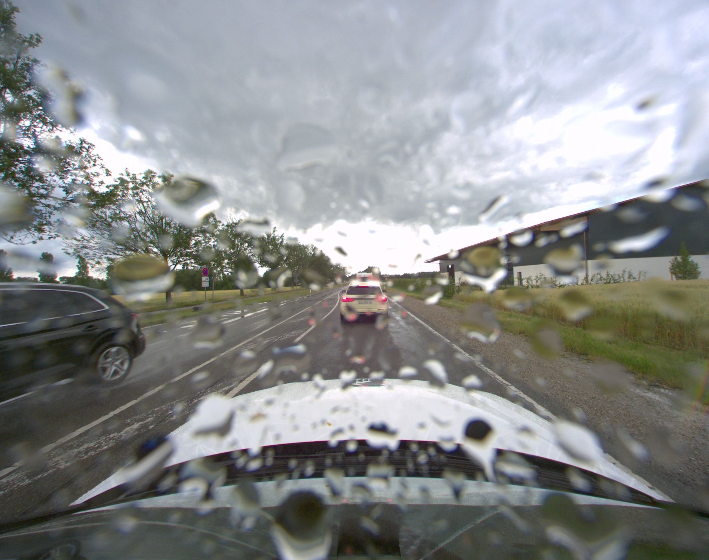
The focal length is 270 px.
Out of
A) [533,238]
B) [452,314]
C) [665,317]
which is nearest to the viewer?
[665,317]

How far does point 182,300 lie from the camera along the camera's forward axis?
1720 cm

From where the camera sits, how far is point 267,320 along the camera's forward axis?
10.8m

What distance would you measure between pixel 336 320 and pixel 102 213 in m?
19.6

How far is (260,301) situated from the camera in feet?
87.9

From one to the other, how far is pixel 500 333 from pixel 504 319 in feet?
9.62

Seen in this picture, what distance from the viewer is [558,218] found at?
88.6 feet

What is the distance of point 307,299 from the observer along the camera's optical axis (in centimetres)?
2350

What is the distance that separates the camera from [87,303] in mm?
4101

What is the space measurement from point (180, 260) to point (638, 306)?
2623 cm

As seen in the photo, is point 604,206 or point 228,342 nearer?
point 228,342

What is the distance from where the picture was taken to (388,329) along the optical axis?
30.1 ft

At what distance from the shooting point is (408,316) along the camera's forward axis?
1106 cm

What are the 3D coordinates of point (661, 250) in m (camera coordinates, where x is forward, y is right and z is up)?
(27.81, 31.70, 2.88)

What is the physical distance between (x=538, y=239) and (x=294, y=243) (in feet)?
136

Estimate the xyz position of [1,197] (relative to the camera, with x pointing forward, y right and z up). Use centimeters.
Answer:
(1031, -1391, 309)

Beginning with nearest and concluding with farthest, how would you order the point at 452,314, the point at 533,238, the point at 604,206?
the point at 452,314 < the point at 604,206 < the point at 533,238

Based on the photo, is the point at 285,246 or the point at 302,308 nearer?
the point at 302,308

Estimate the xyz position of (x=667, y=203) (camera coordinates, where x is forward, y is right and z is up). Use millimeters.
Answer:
(27907, 32453, 7803)

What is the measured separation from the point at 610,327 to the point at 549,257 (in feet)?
104

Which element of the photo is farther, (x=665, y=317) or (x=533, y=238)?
(x=533, y=238)

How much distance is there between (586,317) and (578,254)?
89.9 feet

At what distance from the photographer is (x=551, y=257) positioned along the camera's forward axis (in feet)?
111
